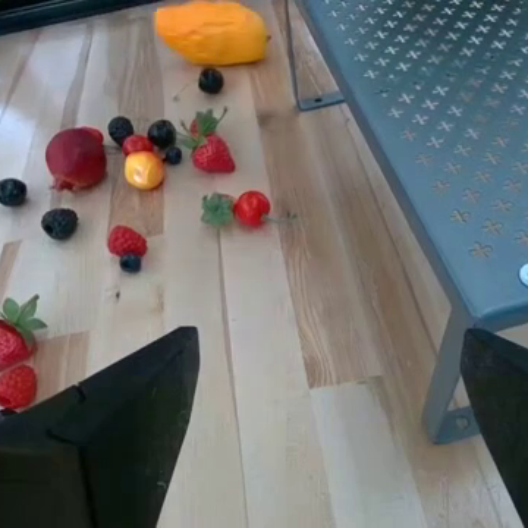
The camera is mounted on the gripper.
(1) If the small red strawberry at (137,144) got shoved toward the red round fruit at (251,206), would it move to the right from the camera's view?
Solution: Yes.
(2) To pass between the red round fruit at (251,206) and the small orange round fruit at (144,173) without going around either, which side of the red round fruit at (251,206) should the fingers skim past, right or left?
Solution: Left.
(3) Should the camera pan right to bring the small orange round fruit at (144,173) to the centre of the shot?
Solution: No.
